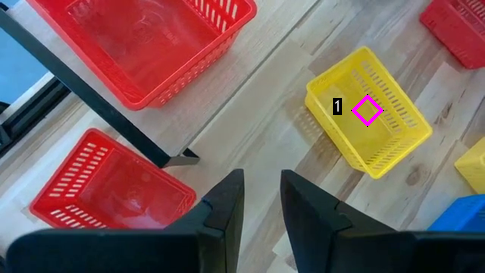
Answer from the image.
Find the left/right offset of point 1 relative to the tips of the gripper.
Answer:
right 186mm
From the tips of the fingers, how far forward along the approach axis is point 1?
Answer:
approximately 286mm
